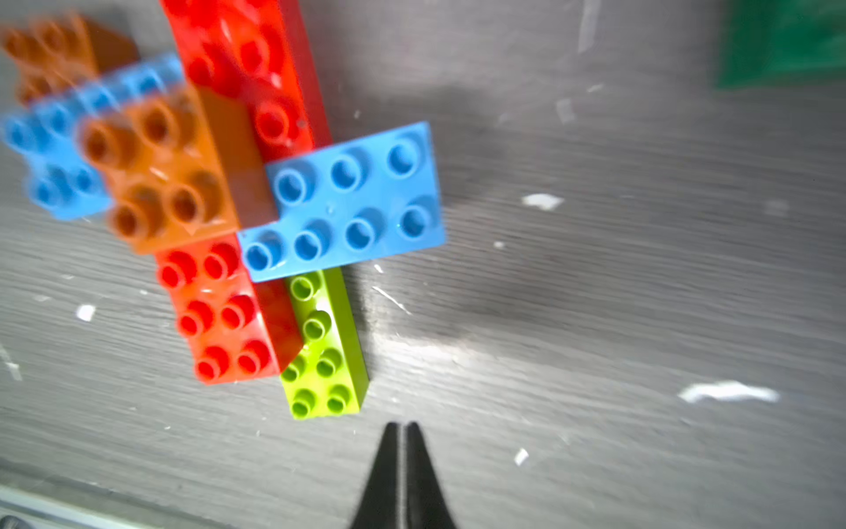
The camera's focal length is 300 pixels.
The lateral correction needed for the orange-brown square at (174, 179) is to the left.
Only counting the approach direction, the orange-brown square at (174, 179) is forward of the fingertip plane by 1.7 centimeters.
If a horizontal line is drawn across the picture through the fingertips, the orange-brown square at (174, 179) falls above it.
